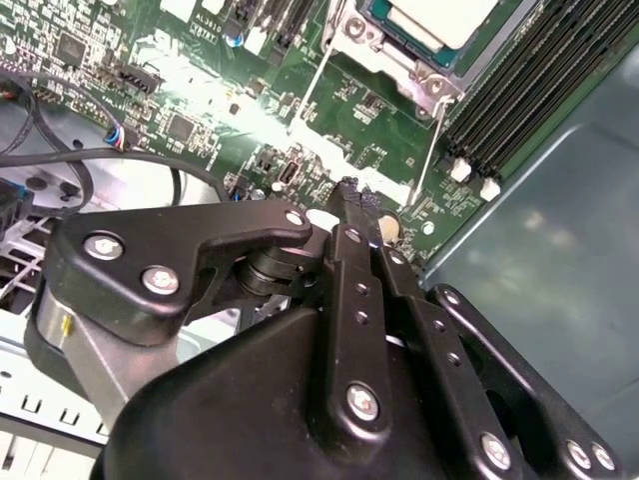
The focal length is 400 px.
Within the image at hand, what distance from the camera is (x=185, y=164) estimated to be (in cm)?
20.6

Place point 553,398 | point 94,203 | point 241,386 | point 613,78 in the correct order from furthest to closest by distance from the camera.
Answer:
point 94,203 > point 613,78 > point 553,398 > point 241,386

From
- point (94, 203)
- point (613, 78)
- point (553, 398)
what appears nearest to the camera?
point (553, 398)

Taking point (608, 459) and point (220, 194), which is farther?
point (220, 194)

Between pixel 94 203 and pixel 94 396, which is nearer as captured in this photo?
pixel 94 396

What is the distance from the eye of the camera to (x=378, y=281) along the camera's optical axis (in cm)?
10.2

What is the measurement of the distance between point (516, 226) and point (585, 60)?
0.082 m

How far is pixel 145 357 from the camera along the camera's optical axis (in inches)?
2.70

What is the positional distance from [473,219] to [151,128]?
0.602ft

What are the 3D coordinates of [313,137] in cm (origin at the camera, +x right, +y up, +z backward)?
(-0.2, 5.2, -20.6)

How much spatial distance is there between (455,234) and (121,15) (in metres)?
0.206

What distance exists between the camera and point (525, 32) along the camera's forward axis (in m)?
0.177

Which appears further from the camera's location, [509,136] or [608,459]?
[509,136]

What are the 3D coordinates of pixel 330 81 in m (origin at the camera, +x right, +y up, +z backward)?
(0.006, 0.075, -0.191)

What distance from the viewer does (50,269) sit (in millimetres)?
68

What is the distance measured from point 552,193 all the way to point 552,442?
5.52 inches

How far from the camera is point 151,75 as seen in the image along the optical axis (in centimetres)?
19.0

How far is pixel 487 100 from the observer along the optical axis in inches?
7.57

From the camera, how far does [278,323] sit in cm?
8.1

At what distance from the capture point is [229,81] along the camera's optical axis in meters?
0.191

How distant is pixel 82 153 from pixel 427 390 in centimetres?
19.5

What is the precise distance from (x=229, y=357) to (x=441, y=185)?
0.181 meters

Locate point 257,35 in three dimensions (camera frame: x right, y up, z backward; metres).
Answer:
(-0.025, 0.085, -0.165)
